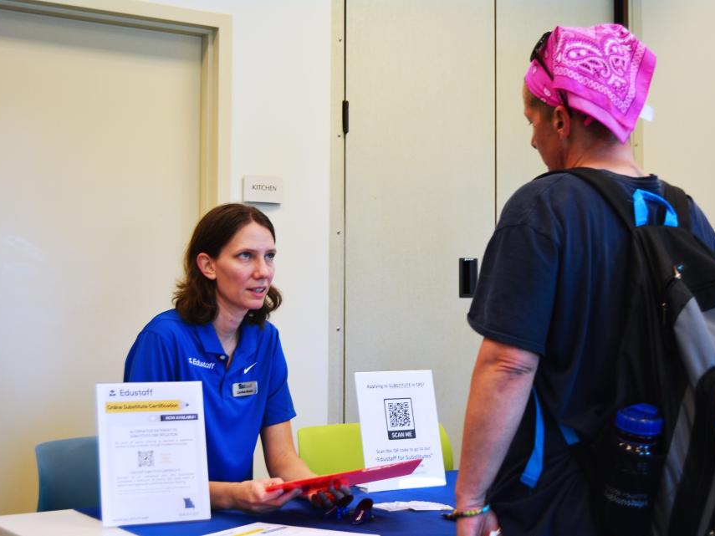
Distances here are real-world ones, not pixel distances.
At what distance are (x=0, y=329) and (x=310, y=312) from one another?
4.15ft

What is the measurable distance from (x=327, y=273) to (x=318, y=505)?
176 centimetres

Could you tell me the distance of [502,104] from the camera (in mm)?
3989

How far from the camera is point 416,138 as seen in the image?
3791mm

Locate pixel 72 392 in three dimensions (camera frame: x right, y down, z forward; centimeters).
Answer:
(-115, 50, 316)

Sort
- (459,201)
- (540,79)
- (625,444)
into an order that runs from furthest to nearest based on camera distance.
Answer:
(459,201) → (540,79) → (625,444)

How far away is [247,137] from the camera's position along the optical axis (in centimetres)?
339

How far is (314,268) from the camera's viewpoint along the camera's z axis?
3531 mm

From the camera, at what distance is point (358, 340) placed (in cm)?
364

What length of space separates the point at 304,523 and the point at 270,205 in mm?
1889

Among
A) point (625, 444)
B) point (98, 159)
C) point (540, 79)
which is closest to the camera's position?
point (625, 444)

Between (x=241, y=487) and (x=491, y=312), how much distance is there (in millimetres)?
856

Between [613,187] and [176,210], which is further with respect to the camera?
[176,210]

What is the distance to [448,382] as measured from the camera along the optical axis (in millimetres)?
3825

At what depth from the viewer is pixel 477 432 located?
1.29m

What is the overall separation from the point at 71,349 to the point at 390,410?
1610mm

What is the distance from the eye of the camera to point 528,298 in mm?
1259

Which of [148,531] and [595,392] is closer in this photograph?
[595,392]

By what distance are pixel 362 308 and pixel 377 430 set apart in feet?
5.13

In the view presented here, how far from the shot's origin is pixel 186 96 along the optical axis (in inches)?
135

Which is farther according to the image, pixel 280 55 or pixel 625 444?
pixel 280 55

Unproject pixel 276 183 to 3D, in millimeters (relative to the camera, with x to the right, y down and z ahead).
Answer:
(-354, -369, 3430)

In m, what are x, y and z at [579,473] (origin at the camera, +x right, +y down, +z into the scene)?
(0.36, 0.33, 1.27)
